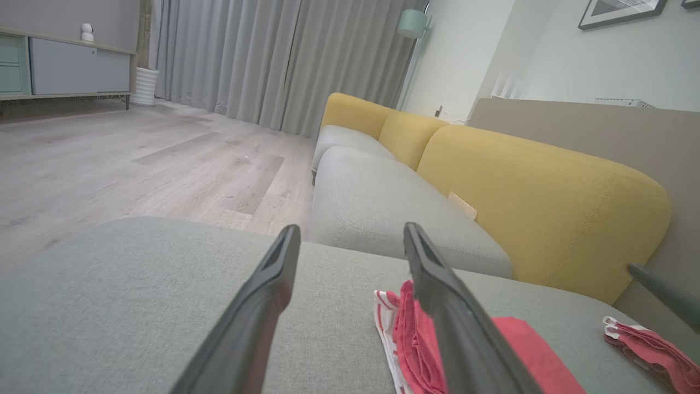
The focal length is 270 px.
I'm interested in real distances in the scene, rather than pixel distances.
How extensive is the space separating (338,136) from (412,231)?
6.708ft

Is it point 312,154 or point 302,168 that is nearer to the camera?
point 302,168

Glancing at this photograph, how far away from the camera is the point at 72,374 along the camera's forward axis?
0.19m

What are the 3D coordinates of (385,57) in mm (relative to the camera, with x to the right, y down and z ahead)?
(461, -1953, 3428)

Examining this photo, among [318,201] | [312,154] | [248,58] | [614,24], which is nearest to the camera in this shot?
[318,201]

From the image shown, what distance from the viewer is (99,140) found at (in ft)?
5.02

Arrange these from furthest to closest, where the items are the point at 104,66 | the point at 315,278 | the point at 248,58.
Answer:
the point at 248,58, the point at 104,66, the point at 315,278

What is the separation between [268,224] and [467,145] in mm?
999

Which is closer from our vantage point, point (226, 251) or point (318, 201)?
point (226, 251)

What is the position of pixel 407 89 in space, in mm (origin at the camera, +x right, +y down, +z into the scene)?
(730, -1498, 3343)

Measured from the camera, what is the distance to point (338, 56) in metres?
3.37

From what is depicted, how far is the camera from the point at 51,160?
1174 millimetres

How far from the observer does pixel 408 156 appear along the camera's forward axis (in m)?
1.85

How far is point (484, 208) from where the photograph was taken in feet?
3.32

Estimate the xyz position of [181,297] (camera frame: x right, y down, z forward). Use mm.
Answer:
(-177, 94, 278)

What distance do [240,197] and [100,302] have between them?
1202 mm

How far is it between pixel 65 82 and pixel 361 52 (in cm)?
290.3

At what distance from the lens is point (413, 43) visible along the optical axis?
133.78 inches

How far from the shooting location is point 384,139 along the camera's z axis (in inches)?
102.34

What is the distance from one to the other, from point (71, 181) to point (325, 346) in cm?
141.2

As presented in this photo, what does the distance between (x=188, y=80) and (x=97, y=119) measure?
5.555ft

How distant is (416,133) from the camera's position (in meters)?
1.83

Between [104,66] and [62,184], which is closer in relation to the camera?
[62,184]
